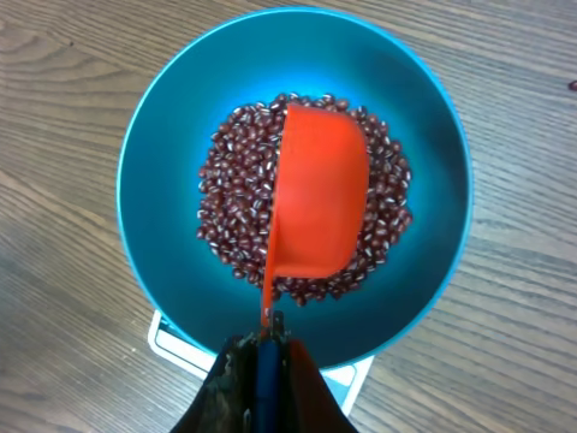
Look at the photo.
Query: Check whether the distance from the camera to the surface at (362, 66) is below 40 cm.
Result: yes
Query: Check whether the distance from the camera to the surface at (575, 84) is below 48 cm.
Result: yes
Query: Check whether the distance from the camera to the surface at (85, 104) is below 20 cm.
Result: no
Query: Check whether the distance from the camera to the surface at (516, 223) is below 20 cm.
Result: no
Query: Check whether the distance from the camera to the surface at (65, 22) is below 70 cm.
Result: yes
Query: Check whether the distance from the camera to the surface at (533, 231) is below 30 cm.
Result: yes
